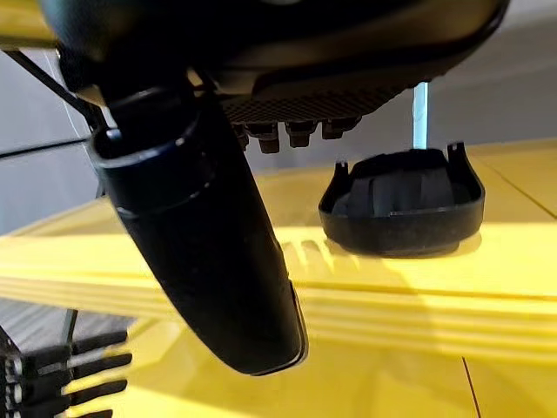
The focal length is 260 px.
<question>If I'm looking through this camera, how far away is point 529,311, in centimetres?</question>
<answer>12.9</answer>
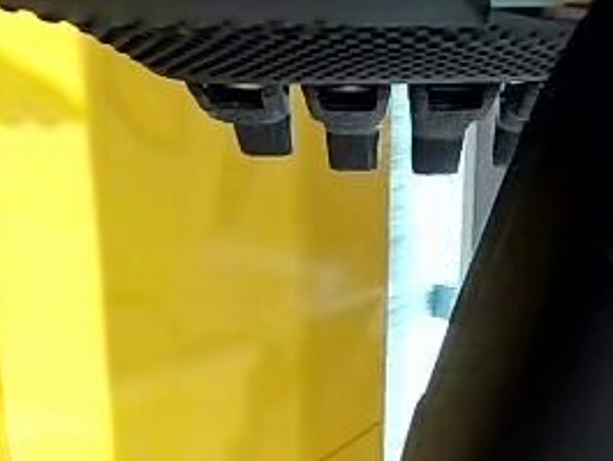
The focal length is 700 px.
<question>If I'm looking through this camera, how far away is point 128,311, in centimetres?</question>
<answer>52.8</answer>
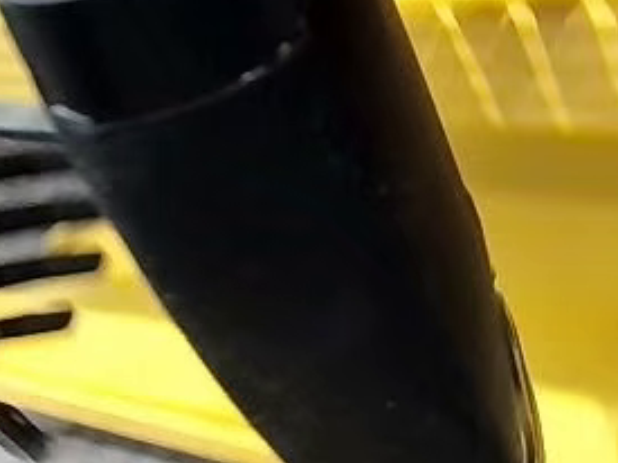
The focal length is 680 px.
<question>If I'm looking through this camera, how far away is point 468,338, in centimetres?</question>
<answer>7.9</answer>
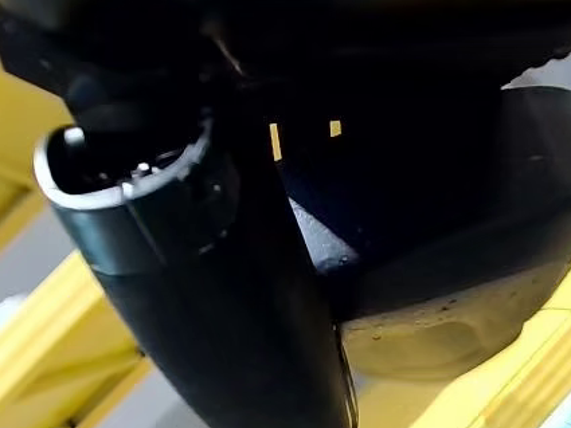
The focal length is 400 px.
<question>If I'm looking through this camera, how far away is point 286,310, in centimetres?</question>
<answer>6.0</answer>
